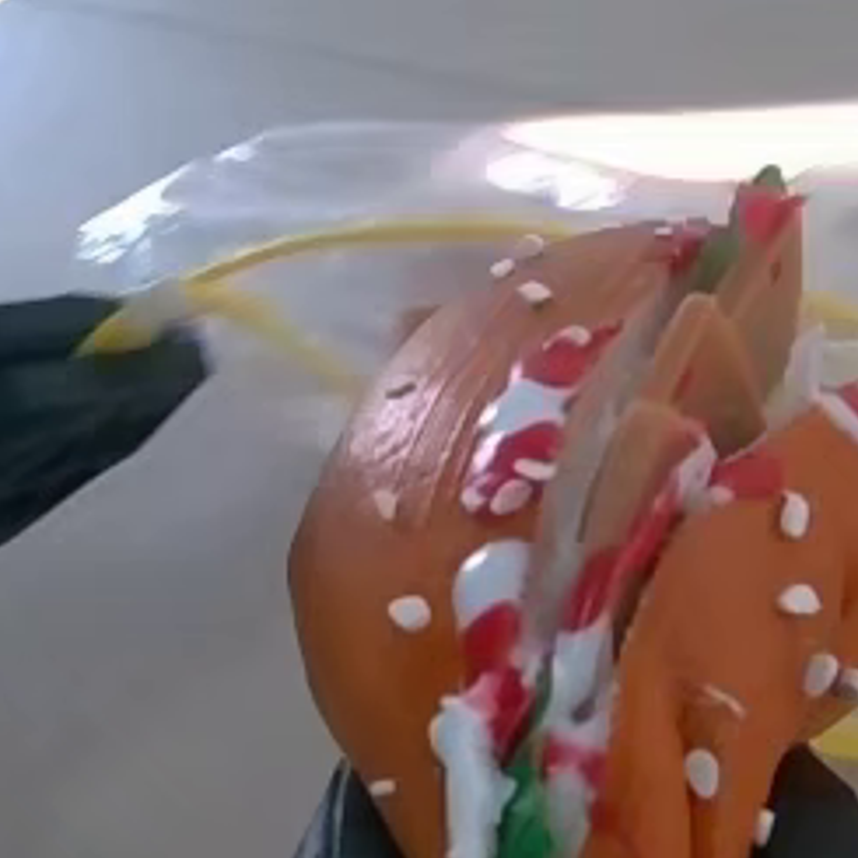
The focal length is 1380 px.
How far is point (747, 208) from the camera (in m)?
0.092
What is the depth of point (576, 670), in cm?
6.7
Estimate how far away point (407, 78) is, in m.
0.405
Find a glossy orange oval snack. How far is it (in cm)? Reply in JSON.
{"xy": [628, 530], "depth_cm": 7.2}
